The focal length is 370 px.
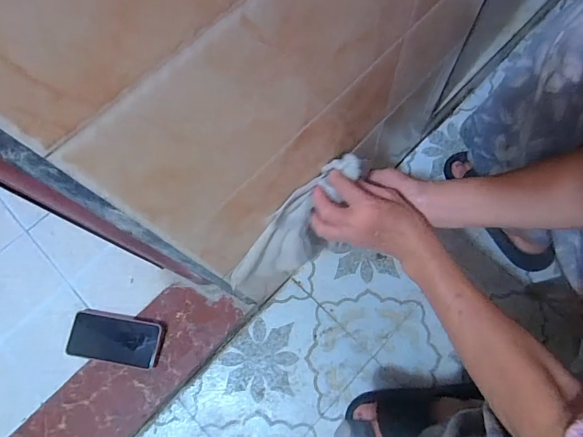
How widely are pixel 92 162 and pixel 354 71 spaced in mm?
239

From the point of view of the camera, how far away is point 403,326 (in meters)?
0.680

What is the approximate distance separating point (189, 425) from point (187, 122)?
61.4 cm

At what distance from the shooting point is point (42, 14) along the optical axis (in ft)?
0.418

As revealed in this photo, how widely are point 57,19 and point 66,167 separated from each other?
0.070 meters

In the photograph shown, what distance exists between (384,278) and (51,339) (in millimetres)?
609

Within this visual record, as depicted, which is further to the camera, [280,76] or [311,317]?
[311,317]

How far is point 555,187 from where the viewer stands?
1.271 feet

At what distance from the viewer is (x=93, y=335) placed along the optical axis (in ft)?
2.181

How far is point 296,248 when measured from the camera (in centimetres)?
44.2

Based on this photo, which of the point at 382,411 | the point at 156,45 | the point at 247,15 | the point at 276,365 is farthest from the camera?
the point at 276,365

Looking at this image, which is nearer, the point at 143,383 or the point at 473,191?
the point at 473,191

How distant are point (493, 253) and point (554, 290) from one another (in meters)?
0.118

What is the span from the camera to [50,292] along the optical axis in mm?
689

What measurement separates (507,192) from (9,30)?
44.4 centimetres

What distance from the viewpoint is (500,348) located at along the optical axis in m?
0.328

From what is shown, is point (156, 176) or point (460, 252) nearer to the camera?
point (156, 176)

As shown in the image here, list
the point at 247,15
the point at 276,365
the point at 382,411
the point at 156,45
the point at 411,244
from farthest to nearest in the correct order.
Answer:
the point at 276,365 → the point at 382,411 → the point at 411,244 → the point at 247,15 → the point at 156,45

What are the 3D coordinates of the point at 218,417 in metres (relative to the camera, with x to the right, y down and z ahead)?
(-0.127, 0.350, 0.656)

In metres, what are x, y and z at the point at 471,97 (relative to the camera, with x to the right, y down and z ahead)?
(0.410, -0.276, 0.829)

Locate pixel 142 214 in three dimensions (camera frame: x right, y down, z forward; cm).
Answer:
(-9.7, -0.2, 24.7)

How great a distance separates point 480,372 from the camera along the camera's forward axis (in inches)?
13.38

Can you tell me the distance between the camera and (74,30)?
5.44 inches
